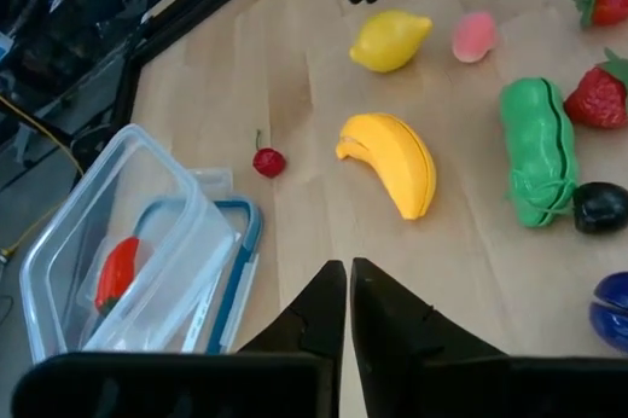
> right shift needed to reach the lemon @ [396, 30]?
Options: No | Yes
Yes
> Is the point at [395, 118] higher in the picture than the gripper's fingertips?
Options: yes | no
yes
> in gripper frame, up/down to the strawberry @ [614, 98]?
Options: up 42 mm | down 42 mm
up 42 mm
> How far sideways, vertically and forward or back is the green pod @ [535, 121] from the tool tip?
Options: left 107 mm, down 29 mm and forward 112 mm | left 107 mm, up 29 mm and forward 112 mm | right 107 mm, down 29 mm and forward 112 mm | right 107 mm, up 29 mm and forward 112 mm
right 107 mm, up 29 mm and forward 112 mm
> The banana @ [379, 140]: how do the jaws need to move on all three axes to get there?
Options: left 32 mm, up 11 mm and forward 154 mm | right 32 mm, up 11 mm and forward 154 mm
right 32 mm, up 11 mm and forward 154 mm
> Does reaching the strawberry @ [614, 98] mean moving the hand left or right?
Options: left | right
right
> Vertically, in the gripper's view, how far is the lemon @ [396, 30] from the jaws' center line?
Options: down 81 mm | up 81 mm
up 81 mm
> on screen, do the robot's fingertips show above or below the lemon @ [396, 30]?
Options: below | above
below
